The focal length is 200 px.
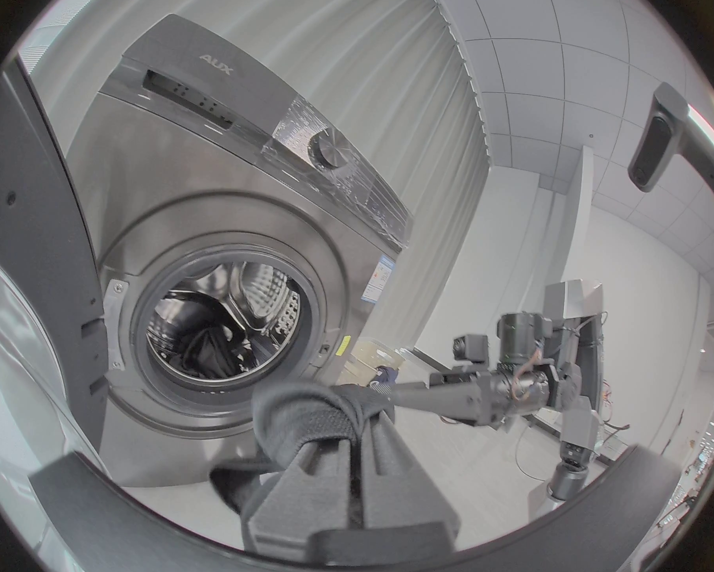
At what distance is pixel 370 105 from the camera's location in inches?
31.45

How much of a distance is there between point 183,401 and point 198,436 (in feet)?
0.332

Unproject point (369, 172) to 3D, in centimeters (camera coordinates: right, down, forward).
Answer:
(2.2, -19.8, 33.1)

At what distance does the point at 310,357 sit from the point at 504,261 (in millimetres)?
2577

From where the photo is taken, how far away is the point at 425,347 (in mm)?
2425

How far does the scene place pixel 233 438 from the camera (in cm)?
32.7

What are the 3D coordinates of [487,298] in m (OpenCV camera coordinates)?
(1.528, 0.140, 2.162)

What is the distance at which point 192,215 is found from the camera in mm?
187

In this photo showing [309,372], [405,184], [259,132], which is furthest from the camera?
[405,184]

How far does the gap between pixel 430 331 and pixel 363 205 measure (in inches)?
93.75

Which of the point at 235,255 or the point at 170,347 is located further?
the point at 170,347

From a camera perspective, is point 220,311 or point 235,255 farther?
point 220,311

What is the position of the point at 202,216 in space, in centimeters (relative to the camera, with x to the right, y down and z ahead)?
(-18.0, -8.2, 19.6)

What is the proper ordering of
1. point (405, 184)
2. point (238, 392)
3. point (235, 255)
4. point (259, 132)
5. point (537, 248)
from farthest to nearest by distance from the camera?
1. point (537, 248)
2. point (405, 184)
3. point (238, 392)
4. point (235, 255)
5. point (259, 132)

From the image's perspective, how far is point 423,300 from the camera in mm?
2130

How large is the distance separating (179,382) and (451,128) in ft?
6.994

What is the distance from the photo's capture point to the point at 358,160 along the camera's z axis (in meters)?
0.307

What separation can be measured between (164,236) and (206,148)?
10.9 cm

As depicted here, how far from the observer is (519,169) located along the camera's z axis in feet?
6.968

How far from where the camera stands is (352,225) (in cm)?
34.8

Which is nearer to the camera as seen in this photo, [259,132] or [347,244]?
[259,132]

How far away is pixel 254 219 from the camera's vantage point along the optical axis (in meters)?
0.243

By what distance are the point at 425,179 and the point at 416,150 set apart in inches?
9.45
